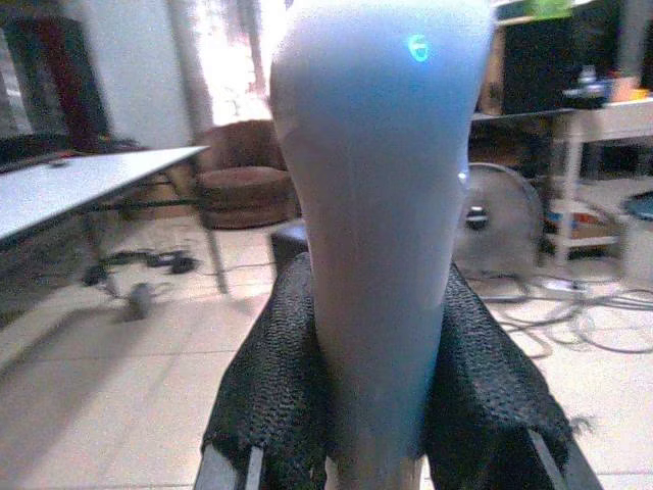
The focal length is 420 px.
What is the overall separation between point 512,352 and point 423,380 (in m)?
0.016

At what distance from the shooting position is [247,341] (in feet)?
0.284

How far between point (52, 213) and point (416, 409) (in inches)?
38.35

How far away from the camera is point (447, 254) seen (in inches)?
2.21

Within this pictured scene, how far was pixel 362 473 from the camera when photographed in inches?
2.81

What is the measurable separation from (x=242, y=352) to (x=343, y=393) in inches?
0.92

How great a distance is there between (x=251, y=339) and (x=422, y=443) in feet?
0.119

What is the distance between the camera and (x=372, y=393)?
0.200 feet

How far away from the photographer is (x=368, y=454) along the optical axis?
0.222 ft

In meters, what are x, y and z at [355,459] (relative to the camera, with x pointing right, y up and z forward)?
(0.004, -0.036, 0.069)

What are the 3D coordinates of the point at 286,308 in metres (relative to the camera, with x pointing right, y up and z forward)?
(-0.007, -0.010, 0.068)

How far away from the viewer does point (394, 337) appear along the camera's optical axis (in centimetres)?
5.7

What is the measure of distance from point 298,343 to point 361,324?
0.038 ft

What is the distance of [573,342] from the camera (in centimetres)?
120.7

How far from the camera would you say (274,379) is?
58 mm

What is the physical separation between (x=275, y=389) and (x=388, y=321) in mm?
18

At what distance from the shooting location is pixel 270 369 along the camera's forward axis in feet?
0.194

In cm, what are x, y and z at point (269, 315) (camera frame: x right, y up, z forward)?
(-1.0, -1.2, 7.2)
